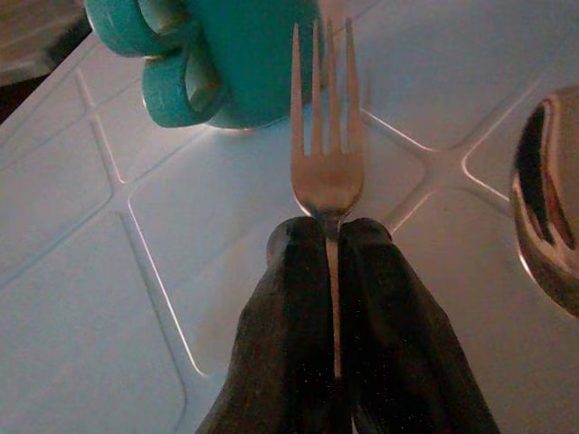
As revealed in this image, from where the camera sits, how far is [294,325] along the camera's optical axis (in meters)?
0.061

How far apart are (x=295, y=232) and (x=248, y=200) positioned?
4.5 cm

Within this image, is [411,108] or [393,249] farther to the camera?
[411,108]

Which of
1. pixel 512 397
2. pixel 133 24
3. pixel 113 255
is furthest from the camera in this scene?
pixel 113 255

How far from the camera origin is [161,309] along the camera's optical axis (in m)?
0.115

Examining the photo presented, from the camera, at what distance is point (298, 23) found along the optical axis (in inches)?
5.22

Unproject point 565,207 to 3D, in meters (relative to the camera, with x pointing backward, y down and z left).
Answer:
(-0.083, -0.001, -0.063)

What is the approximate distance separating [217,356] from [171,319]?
21 mm

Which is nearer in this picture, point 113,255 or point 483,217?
point 483,217

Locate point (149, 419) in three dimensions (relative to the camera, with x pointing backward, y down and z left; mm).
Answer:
(-94, 53, 36)

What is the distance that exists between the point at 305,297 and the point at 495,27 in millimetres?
156

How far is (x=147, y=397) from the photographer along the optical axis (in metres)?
0.098

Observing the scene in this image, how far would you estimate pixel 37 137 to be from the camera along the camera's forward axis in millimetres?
218

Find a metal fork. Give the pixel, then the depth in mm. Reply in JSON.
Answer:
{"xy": [327, 176], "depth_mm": 120}

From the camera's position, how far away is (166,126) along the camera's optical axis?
11.8cm

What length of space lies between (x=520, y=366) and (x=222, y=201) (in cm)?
10.2

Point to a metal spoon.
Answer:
[547,194]

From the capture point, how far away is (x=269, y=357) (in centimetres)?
5.7

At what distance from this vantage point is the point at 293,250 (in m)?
0.079
